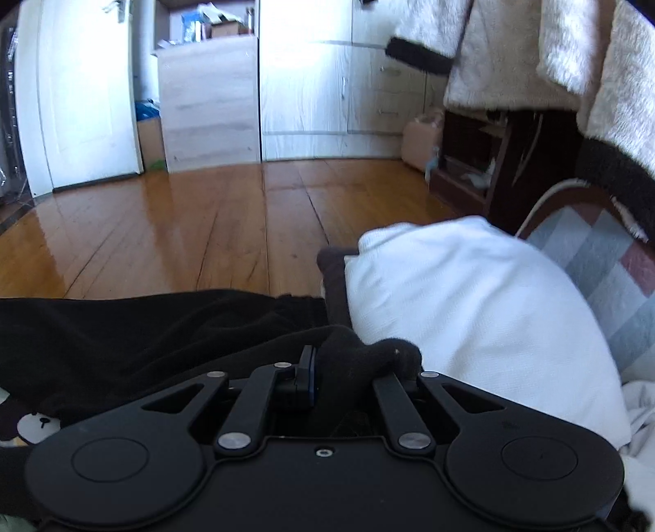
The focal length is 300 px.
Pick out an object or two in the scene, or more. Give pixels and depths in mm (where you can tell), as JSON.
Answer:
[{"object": "white folded cloth", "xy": [470, 302]}, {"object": "striped bed cover", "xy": [605, 262]}, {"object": "wooden floor", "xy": [196, 228], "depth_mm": 651}]

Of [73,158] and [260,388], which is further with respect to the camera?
[73,158]

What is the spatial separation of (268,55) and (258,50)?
5.3 cm

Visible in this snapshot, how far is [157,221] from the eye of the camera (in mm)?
708

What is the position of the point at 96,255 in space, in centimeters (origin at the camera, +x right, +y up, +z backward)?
(-51.0, 6.2, -55.9)

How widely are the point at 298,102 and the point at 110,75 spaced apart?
3.413 ft

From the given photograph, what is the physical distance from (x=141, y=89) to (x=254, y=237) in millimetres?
1307

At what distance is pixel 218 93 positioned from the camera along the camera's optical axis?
1.155 m

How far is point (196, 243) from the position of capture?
1.941ft

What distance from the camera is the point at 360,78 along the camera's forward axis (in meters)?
1.230

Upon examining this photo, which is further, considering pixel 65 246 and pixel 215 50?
pixel 215 50

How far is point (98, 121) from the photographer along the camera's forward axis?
113.8cm

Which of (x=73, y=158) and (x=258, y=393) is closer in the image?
(x=258, y=393)

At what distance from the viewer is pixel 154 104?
119.6 centimetres

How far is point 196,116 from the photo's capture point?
119.5 centimetres

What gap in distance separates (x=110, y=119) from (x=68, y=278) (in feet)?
3.989

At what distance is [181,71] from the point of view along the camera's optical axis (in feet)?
3.484

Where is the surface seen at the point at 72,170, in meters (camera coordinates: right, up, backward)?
(-1.427, 0.644, -1.235)
